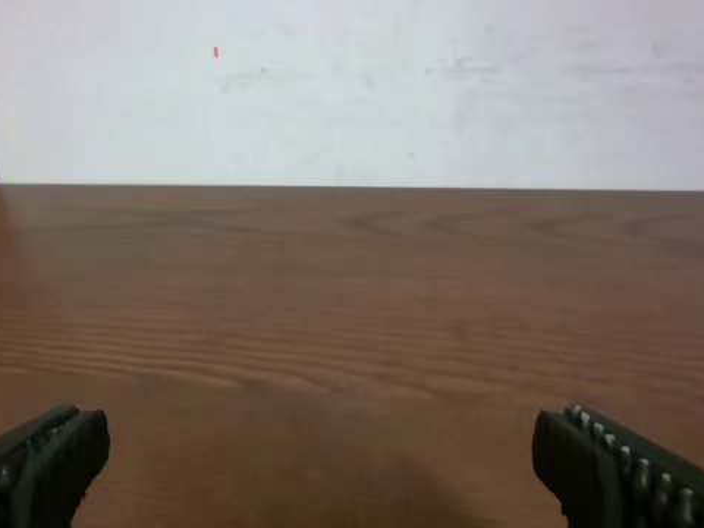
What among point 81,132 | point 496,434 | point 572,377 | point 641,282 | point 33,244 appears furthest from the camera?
point 81,132

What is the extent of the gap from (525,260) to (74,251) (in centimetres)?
46.1

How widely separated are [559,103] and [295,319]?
0.399m

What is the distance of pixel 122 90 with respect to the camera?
1.886 ft

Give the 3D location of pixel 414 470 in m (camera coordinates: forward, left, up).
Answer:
(0.274, -0.035, -0.118)

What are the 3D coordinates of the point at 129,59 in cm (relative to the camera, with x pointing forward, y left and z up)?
(55.6, 26.8, 24.7)

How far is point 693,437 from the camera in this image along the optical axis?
29.5 centimetres

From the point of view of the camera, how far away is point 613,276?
44.3 cm

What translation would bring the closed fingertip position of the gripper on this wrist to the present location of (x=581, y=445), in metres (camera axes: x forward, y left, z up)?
(-0.007, -0.048, 0.001)

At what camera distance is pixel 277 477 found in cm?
26.9

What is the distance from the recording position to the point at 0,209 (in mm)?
581

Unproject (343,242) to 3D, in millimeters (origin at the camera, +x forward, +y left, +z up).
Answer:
(500, 9, 22)

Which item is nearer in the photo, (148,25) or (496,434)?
(496,434)

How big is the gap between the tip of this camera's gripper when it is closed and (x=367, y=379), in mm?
244

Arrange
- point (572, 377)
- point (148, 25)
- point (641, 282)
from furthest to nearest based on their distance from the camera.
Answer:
point (148, 25)
point (641, 282)
point (572, 377)

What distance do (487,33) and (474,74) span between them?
43mm

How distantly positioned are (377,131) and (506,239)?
0.205 meters

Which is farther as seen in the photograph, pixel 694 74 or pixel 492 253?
pixel 694 74

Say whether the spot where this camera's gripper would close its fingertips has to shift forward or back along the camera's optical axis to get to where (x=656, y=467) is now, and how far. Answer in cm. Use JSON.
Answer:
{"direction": "back", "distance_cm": 2.4}

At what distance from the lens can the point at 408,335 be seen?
1.227 ft

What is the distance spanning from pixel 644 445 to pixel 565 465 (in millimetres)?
21

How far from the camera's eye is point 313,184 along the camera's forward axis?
626 millimetres

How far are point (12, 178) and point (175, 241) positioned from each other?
1.107ft

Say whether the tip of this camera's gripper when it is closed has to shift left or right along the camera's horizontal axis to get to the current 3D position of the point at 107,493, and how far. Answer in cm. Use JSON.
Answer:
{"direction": "left", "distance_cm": 13.1}

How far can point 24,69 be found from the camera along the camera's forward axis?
566 mm

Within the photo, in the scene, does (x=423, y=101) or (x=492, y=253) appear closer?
(x=492, y=253)

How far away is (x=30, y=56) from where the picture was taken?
55.9 cm
